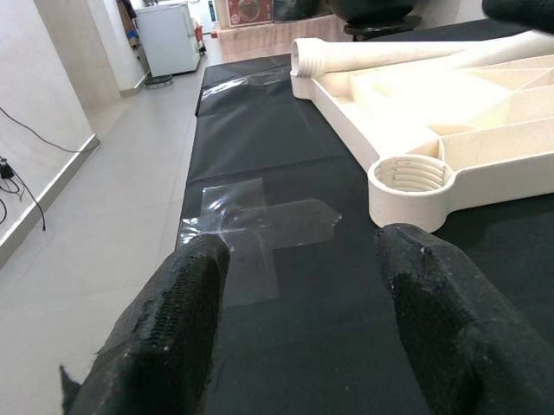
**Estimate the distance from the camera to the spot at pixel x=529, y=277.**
21.6 centimeters

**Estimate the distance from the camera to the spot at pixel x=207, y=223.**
30.4 centimeters

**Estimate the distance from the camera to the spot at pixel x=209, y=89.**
62.0 centimeters

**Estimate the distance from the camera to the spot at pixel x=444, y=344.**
6.5 centimeters

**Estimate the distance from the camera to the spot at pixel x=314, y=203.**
30.4 centimeters

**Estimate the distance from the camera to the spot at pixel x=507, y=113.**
31.9 centimeters

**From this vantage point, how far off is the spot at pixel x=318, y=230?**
27.5 centimeters

